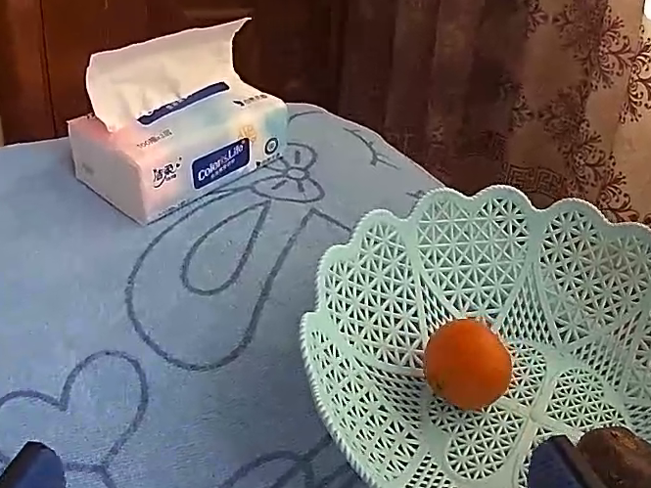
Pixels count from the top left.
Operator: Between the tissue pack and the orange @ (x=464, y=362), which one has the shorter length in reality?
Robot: orange
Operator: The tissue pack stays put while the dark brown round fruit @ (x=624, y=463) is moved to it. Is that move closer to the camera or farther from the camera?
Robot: farther
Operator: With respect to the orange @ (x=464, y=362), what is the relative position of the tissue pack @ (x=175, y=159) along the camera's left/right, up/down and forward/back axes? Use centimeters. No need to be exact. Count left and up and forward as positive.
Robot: (14, 11, 12)
